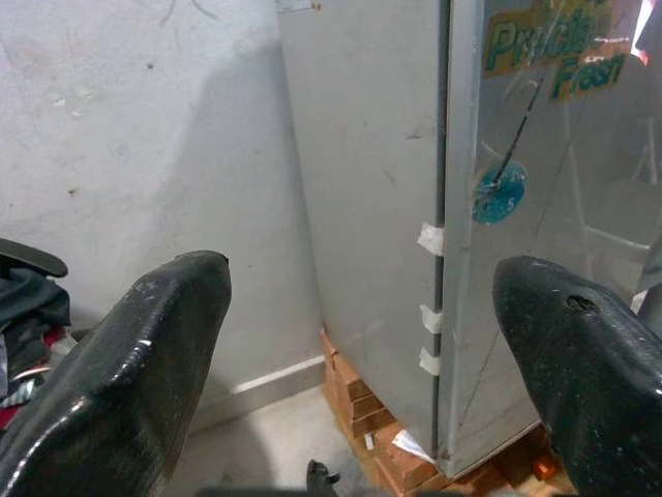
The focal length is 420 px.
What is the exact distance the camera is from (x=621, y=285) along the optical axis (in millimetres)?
714

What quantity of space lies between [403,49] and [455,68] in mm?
75

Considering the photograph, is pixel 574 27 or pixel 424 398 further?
pixel 424 398

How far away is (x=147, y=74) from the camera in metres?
0.712

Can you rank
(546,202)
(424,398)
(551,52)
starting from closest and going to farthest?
(551,52), (546,202), (424,398)

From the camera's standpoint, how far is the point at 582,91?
0.449m

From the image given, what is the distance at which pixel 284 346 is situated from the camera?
1041mm

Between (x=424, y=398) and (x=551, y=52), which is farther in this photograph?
(x=424, y=398)

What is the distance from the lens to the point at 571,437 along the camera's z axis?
0.071 m

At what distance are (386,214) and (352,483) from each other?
63.1 cm

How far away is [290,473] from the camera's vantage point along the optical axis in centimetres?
92.1

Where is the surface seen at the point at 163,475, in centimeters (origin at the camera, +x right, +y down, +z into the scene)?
(-2.8, 3.8, 7.0)

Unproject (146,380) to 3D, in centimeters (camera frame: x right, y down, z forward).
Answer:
(-2.7, 1.9, 6.1)

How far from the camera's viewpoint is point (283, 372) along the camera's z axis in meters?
1.070

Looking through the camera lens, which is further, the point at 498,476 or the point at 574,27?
the point at 498,476

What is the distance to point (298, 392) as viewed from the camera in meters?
1.102

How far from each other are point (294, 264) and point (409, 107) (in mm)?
556

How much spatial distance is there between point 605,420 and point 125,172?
0.827 metres

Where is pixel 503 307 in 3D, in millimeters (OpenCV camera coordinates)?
(40, 13, 99)

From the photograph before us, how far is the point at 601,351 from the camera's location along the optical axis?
0.065m

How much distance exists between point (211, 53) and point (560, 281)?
78.4 centimetres

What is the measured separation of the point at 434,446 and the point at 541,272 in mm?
683

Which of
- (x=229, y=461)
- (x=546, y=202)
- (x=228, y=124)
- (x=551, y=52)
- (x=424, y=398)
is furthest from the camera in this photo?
(x=229, y=461)
